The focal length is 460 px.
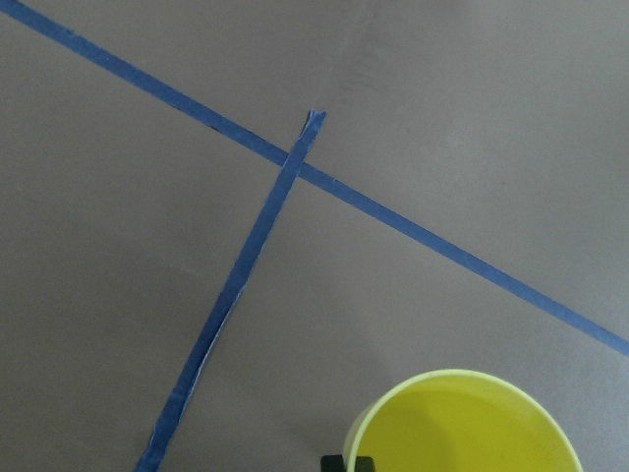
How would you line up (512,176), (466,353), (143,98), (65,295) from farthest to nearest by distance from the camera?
(512,176) > (466,353) > (143,98) > (65,295)

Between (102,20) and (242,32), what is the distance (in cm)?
8.3

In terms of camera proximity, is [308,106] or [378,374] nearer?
[378,374]

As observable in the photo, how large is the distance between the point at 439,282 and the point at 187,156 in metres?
0.17

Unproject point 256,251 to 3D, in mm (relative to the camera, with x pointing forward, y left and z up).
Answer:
(265, 34, -7)

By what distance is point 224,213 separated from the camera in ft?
0.87

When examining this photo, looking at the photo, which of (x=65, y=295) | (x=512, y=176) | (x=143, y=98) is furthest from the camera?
(x=512, y=176)

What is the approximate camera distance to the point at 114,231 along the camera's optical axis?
0.806 ft

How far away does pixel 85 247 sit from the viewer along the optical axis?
0.24m

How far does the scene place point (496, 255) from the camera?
314mm

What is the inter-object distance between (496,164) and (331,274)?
0.509 ft

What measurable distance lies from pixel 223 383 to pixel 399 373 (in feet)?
0.34

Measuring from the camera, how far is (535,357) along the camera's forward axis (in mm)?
303

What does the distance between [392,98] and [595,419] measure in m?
0.26

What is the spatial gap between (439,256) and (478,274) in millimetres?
30

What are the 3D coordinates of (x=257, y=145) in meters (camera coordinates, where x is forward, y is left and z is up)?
(0.281, 0.035, 0.057)

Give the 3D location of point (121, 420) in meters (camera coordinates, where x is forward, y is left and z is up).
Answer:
(0.225, 0.095, -0.090)

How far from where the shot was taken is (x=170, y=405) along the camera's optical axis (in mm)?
232

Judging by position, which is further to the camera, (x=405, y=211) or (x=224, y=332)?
(x=405, y=211)

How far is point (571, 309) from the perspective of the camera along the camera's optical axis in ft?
1.05

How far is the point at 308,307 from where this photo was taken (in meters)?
0.27

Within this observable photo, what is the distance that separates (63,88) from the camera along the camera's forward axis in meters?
0.26

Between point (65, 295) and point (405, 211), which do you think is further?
point (405, 211)
